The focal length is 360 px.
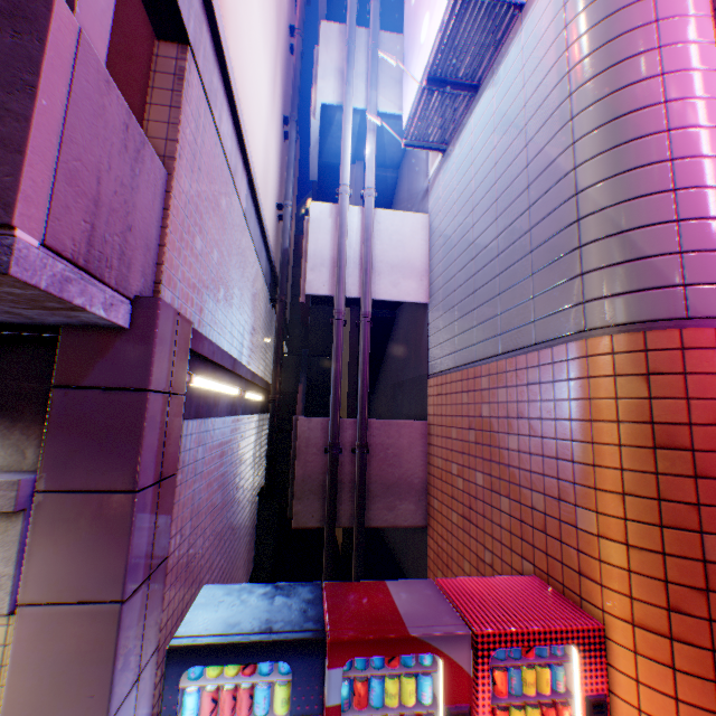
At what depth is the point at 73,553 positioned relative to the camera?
2.00 metres

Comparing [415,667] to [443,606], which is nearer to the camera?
[415,667]

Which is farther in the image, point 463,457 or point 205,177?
point 463,457

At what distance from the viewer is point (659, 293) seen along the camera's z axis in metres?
2.94

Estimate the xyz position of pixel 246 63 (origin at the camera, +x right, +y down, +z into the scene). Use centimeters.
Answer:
(-151, -400, 486)

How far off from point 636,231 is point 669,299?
2.17 ft

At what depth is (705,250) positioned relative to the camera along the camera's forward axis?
2875 mm

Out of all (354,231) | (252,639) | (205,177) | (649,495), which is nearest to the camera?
(252,639)

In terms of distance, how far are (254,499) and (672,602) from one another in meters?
7.28

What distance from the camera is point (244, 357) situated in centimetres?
588

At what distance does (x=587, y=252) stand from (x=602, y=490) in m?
2.16

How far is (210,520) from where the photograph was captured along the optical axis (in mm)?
4254

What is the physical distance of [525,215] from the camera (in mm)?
4348

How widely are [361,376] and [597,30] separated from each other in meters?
5.46

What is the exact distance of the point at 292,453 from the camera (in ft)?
24.8

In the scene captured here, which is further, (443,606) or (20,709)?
(443,606)

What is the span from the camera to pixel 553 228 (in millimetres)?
3822

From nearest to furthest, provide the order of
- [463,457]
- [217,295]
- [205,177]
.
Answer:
[205,177], [217,295], [463,457]

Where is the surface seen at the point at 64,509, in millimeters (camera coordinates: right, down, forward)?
(-1657, 855, 2020)

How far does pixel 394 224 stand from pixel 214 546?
22.6 feet

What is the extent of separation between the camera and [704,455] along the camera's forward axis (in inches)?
105

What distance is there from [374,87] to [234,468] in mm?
8342

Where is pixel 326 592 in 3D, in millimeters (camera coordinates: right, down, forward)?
(-293, 2151, 3285)
